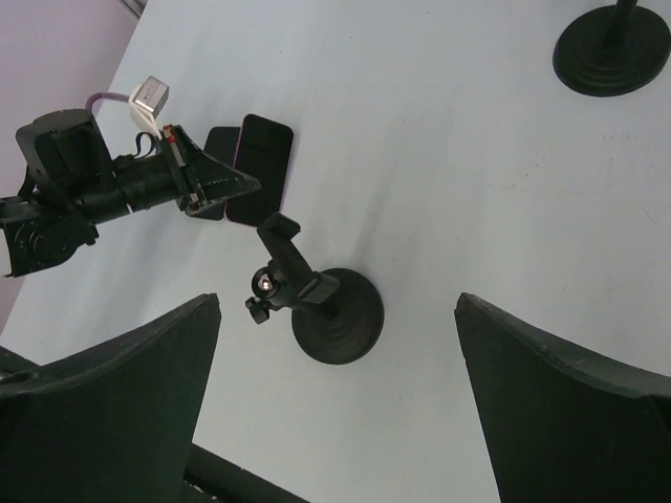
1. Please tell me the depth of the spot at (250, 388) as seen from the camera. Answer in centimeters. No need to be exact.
About 50 cm.
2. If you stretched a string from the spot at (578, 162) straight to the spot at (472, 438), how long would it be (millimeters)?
Somewhere around 313 mm.
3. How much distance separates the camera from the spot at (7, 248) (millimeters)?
Looks like 373 mm.
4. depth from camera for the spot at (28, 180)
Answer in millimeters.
Roughly 417 mm.
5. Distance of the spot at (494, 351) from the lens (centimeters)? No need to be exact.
I'd estimate 11 cm.
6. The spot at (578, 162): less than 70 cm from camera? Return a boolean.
True
